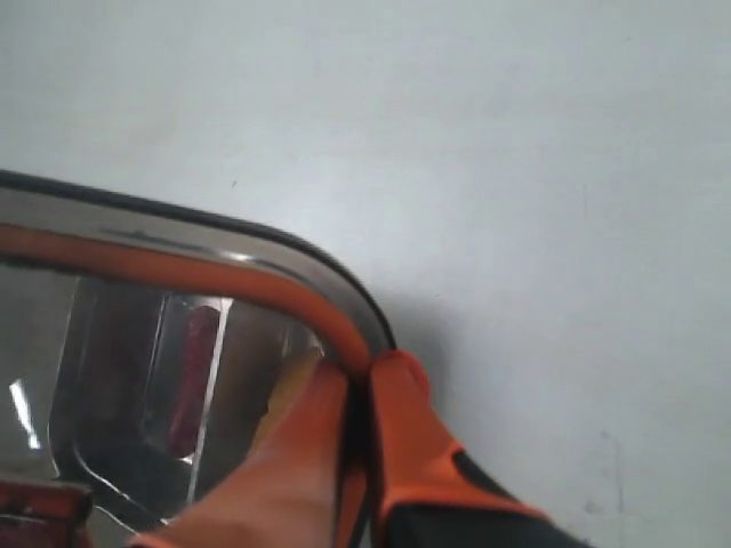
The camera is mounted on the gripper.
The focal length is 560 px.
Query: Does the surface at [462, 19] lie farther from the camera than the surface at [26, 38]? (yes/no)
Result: no
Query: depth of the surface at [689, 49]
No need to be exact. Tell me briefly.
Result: Roughly 24 cm from the viewpoint.
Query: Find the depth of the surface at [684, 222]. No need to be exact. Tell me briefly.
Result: It's roughly 23 cm from the lens.
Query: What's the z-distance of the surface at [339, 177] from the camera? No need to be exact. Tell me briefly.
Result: 34 cm or so.
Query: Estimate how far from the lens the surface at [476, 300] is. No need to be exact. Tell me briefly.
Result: That's 28 cm.
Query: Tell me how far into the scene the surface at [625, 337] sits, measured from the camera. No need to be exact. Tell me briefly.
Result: I'd estimate 24 cm.
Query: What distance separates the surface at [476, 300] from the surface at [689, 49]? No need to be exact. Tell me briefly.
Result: They're about 14 cm apart.
